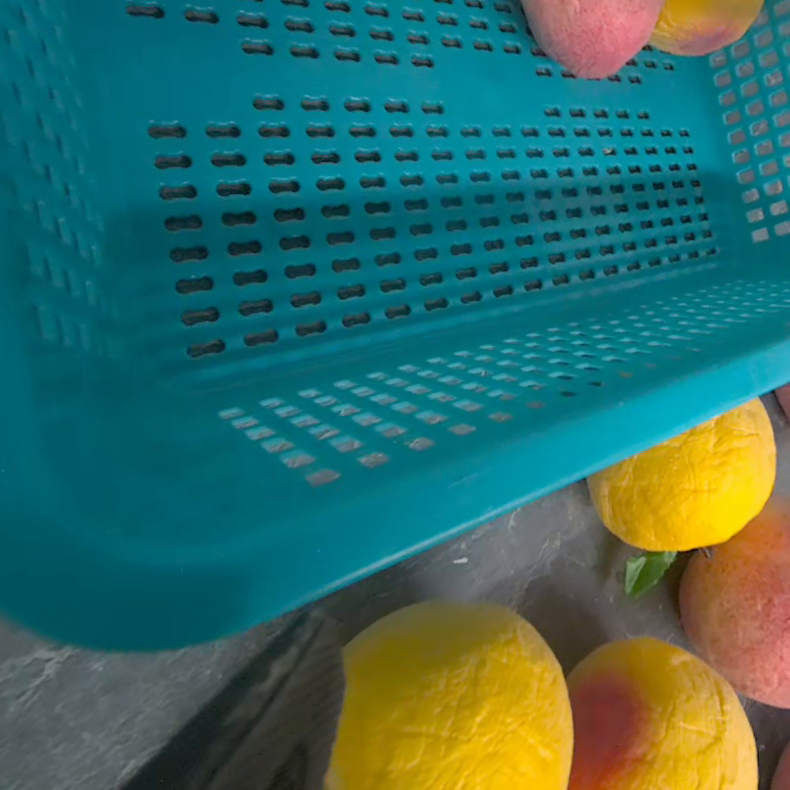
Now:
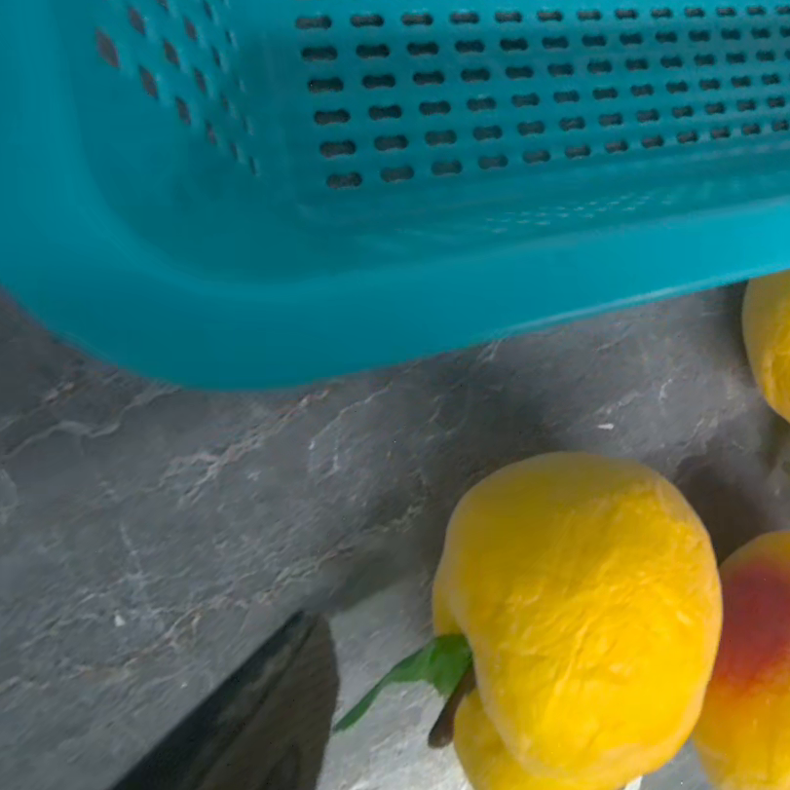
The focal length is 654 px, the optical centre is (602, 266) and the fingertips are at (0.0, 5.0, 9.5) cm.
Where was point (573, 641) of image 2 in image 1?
out of view
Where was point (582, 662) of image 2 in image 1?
out of view
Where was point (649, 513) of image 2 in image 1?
[512, 660]
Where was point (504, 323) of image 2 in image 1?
[409, 544]
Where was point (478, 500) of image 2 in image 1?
[352, 667]
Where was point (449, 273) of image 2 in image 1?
[368, 504]
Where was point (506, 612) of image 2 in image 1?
[387, 779]
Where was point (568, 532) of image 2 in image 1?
[443, 691]
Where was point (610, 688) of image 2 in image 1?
out of view
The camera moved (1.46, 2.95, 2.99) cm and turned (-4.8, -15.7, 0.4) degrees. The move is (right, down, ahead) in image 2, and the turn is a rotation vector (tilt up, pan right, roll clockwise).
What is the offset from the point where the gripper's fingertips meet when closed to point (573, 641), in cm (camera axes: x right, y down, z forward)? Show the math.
Same point in image 1: out of view, so can't triangulate
Depth ≈ 13.2 cm
Right of the camera ≈ -0.6 cm
Down from the camera ≈ 7.1 cm
From the fingertips = (right, down, depth) - fingertips = (-0.6, 7.1, 13.2) - (0.0, 5.0, 9.5) = (-0.6, 2.1, 3.7) cm
Is that point where the fingertips would close? no
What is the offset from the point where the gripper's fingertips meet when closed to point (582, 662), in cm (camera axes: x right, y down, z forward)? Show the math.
Same point in image 1: out of view, so can't triangulate
Depth ≈ 13.1 cm
Right of the camera ≈ -0.4 cm
Down from the camera ≈ 7.4 cm
From the fingertips = (right, down, depth) - fingertips = (-0.4, 7.4, 13.1) - (0.0, 5.0, 9.5) = (-0.4, 2.4, 3.6) cm
Is that point where the fingertips would close? no
